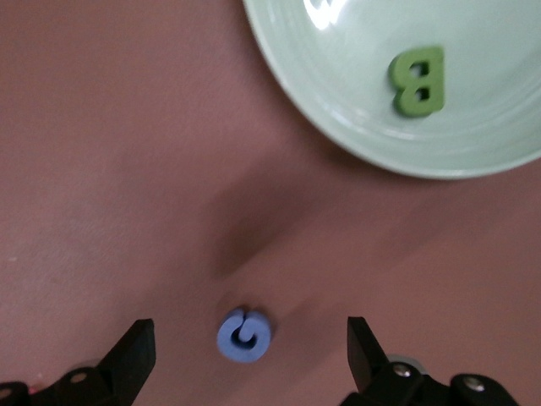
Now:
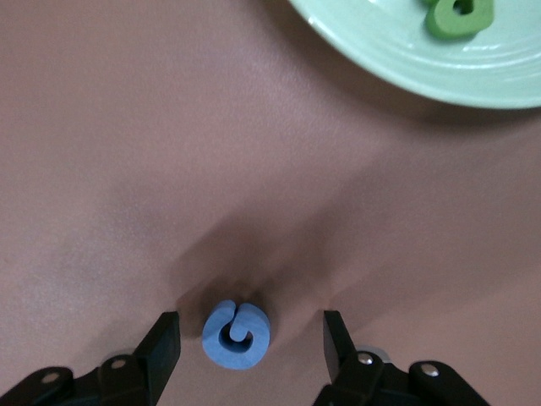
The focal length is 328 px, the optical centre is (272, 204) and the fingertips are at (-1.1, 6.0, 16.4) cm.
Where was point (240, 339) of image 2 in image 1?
[247, 340]
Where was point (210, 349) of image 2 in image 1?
[223, 347]
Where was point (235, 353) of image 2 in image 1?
[242, 350]
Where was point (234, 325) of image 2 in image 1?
[243, 329]
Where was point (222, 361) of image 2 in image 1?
[232, 356]
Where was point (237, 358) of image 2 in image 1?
[244, 354]
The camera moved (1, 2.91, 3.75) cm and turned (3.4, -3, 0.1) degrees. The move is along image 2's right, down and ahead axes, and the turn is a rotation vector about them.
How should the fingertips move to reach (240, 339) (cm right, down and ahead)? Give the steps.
Same point in image 1: (247, 340)
Lens distortion: small
Corrected for the turn = (247, 340) rotated by (-3.4, 3, -0.1) degrees = (264, 363)
Shift in x = 264 − 240 = 24 px
Pixels from centre = 264 − 272 = -8 px
Depth = (focal length × move right − pixels from centre × move ahead) ÷ shift = (328 × 1 − (-8) × 3.75) ÷ 24 = (328 − (-30)) ÷ 24 = 358 ÷ 24 = 14.9 cm
Right of the camera = (x − centre x) × depth ÷ focal length = (240 − 272) × 14.9 ÷ 328 = -1.5 cm
Down from the camera = (y − centre y) × depth ÷ focal length = (339 − 204) × 14.9 ÷ 328 = 6.1 cm
From the fingertips = (right, down, depth) − fingertips = (-1.5, 6.1, 14.9) − (-1.1, 6.0, 16.4) = (-0.4, 0.1, -1.5) cm
If I closed now, would that point be between the fingertips? yes
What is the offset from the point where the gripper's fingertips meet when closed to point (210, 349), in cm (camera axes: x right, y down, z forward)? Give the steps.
Same point in image 1: (223, 347)
Lens distortion: small
Corrected for the turn = (223, 347) rotated by (-3.4, 3, -0.1) degrees = (240, 370)
Shift in x = 240 − 210 = 30 px
Pixels from centre = 240 − 272 = -32 px
Depth = (focal length × move right − pixels from centre × move ahead) ÷ shift = (328 × 1 − (-32) × 3.75) ÷ 30 = (328 − (-120)) ÷ 30 = 448 ÷ 30 = 14.9 cm
Right of the camera = (x − centre x) × depth ÷ focal length = (210 − 272) × 14.9 ÷ 328 = -2.8 cm
Down from the camera = (y − centre y) × depth ÷ focal length = (349 − 204) × 14.9 ÷ 328 = 6.6 cm
From the fingertips = (right, down, depth) − fingertips = (-2.8, 6.6, 14.9) − (-1.1, 6.0, 16.4) = (-1.7, 0.6, -1.5) cm
If I closed now, would that point be between the fingertips? yes
